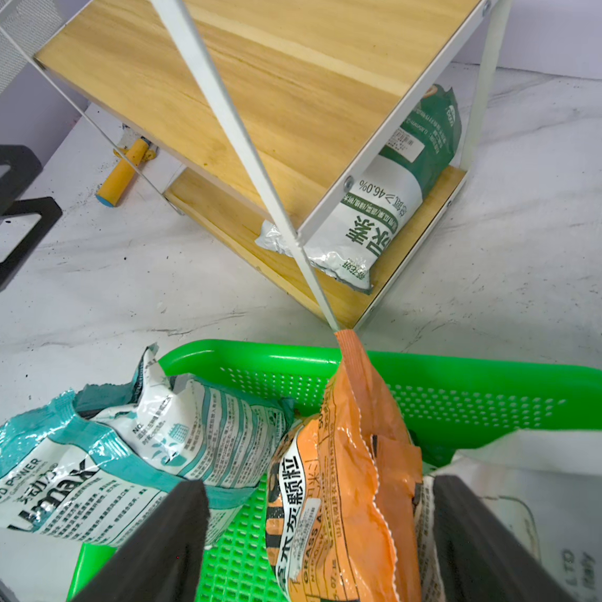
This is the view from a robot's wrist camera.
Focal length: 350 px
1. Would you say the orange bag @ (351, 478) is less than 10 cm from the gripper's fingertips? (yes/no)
yes
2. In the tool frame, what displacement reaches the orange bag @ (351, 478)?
1.7 cm right / 6.3 cm down / 5.4 cm forward
